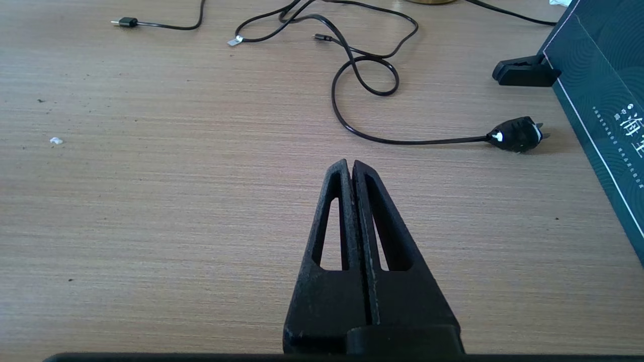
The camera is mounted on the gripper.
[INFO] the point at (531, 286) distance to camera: 272mm
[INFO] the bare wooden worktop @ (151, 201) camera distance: 293mm
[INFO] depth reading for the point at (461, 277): 273mm
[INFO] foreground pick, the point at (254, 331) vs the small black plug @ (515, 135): The point at (254, 331)
